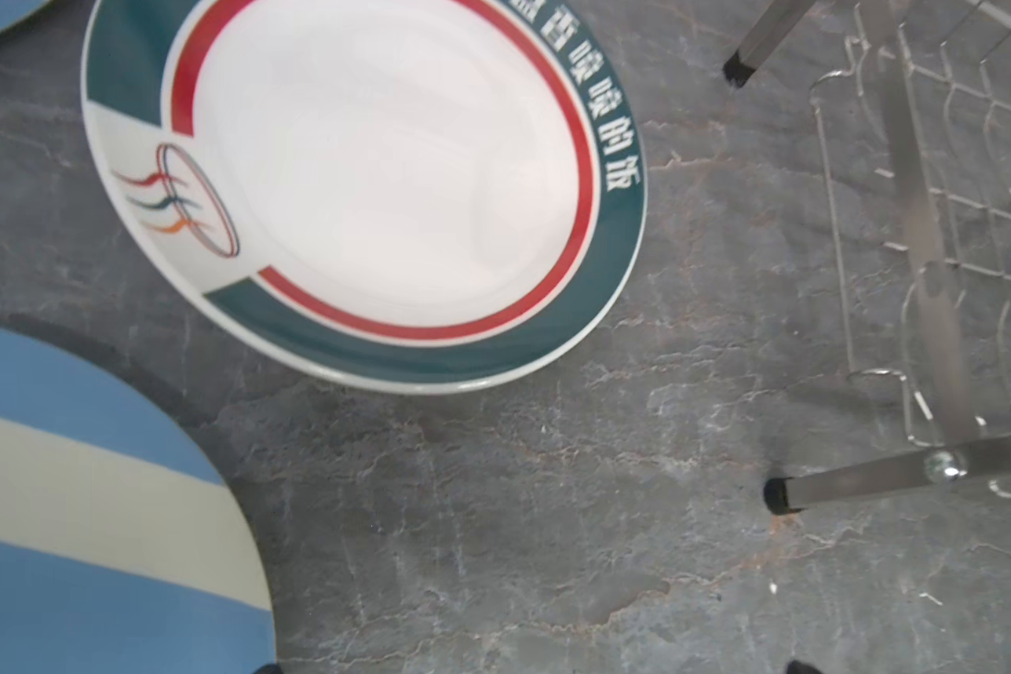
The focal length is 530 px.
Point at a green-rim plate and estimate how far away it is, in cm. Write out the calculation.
Pixel: (362, 145)
Edge pixels: (90, 151), (640, 151)
Span in the image = 640 - 90 = 550 px
Actual span ≈ 19.7 cm
Distance from the camera = focal length × actual span / span in the image = 530 × 19.7 / 550 = 19.0 cm
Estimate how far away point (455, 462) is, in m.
0.20
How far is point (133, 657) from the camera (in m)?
0.15
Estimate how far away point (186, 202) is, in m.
0.17
